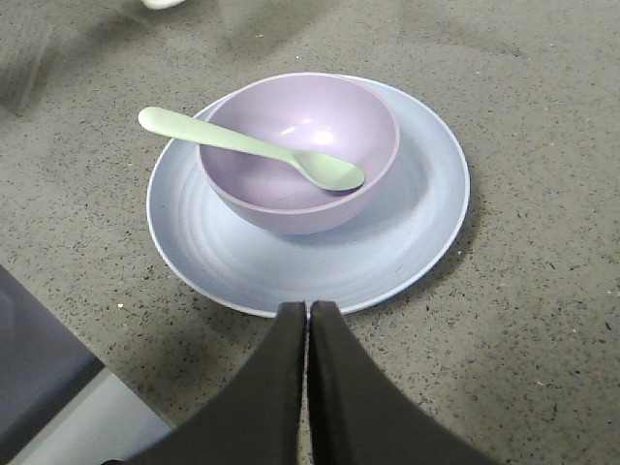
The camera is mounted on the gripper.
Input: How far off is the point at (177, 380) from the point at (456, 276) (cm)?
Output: Approximately 19 centimetres.
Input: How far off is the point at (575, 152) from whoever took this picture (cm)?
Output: It's about 38 centimetres away.
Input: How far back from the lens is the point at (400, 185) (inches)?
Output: 14 inches from the camera.
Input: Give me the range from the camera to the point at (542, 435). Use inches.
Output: Approximately 10 inches.
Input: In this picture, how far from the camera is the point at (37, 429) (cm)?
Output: I'd estimate 30 centimetres.
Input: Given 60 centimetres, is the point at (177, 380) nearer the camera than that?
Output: Yes
